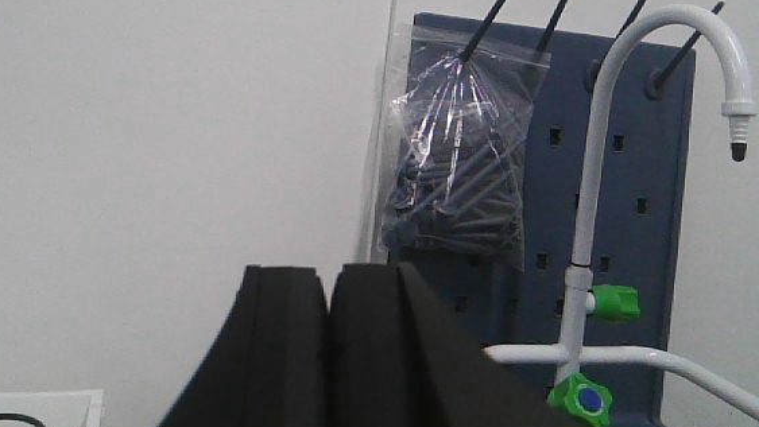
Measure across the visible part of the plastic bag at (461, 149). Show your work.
Actual size ~ 23.3 cm
Edge pixels: (448, 250), (474, 53)
Size in pixels = sqrt((474 - 448)**2 + (250 - 53)**2) = 199 px
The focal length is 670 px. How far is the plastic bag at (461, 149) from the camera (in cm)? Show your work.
Depth = focal length * actual size / size in pixels = 670 * 23.3 / 199 = 78.4 cm
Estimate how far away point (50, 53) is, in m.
0.715
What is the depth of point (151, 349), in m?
0.762
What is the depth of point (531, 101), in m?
0.813
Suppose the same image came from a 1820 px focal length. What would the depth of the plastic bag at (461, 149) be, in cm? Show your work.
Depth = focal length * actual size / size in pixels = 1820 * 23.3 / 199 = 213.1 cm
